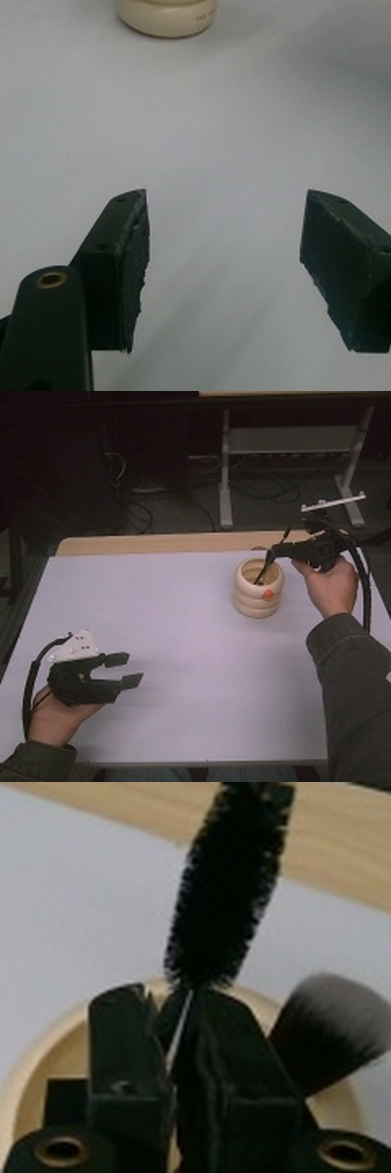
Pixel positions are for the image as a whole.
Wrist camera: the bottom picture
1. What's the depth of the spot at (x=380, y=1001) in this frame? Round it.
16 centimetres
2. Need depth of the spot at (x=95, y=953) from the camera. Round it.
33 centimetres
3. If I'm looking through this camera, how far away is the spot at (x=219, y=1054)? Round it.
9 centimetres
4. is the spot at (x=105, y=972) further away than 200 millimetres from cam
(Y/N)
Y
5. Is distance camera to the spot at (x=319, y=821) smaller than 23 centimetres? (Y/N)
N
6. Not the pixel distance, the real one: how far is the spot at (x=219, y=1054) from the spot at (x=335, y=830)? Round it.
32 centimetres
